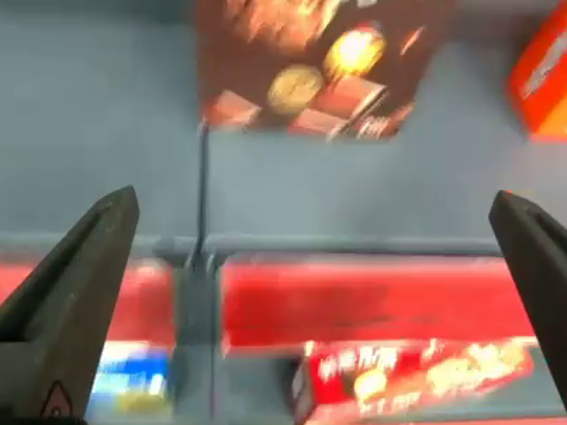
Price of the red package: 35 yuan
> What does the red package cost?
35 yuan
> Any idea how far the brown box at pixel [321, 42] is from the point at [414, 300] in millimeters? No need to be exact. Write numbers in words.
One hundred ten millimetres.
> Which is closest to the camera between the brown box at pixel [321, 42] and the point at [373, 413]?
The brown box at pixel [321, 42].
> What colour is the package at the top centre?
It is dark brown.
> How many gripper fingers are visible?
Two gripper fingers are visible.
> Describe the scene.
A blurry close view shows packaged goods on grey shelf-like surfaces with red strips along the lower part. A dark brown package with pictures on it is at the top, and a red package with white characters is near the bottom. Dark gripper fingers reach in from the left and right edges.
